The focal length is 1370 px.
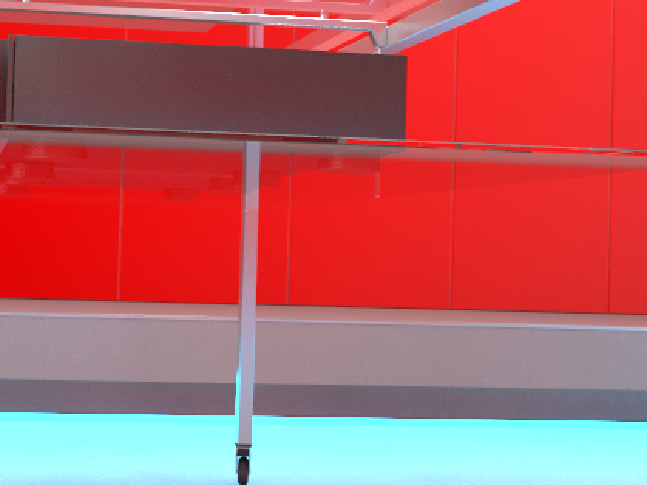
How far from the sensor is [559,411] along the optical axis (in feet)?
11.9

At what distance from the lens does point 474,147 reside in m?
0.92

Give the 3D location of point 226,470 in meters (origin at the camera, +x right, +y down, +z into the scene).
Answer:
(-0.18, 0.42, 2.55)

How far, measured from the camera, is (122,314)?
10.2ft

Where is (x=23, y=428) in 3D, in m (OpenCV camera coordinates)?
(-0.66, 0.41, 2.98)

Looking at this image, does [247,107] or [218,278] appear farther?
[218,278]

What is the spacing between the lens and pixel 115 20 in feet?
5.48

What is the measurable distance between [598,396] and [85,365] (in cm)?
136

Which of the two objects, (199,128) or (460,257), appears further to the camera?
(460,257)

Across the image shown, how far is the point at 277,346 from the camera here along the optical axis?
3.22m

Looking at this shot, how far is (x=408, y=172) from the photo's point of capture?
46.0 inches

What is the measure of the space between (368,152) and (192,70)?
0.73 ft

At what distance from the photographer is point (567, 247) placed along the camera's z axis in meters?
4.29

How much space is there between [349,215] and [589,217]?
752mm

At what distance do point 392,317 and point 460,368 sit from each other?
274 millimetres

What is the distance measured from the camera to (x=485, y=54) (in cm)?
422

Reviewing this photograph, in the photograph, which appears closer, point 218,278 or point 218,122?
point 218,122

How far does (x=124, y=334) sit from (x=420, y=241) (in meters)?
1.30

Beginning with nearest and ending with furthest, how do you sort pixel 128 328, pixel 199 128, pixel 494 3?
pixel 199 128 < pixel 494 3 < pixel 128 328

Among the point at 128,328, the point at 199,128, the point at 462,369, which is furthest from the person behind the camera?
the point at 462,369

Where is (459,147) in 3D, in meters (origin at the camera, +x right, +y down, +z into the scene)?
(0.09, -0.06, 0.92)

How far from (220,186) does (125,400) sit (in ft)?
6.29

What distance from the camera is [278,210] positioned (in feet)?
13.3
